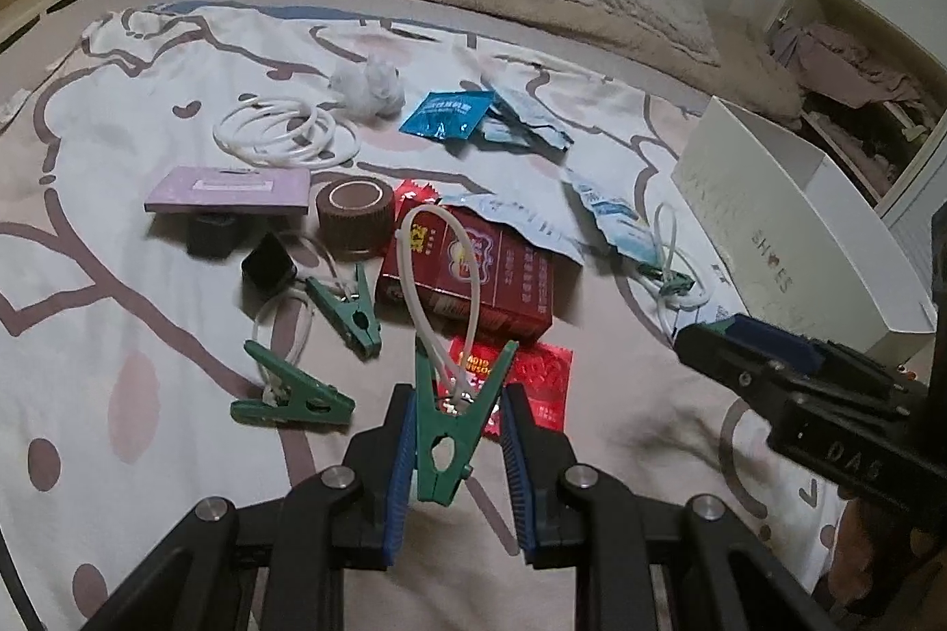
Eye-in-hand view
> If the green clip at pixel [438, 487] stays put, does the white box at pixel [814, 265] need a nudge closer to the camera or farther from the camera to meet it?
closer
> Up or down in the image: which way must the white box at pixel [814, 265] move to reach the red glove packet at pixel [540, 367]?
down
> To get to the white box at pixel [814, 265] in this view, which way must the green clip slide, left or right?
right
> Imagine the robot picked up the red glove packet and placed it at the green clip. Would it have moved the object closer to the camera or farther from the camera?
closer
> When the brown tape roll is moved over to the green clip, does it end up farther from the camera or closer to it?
closer
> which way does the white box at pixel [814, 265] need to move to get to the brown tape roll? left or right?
left
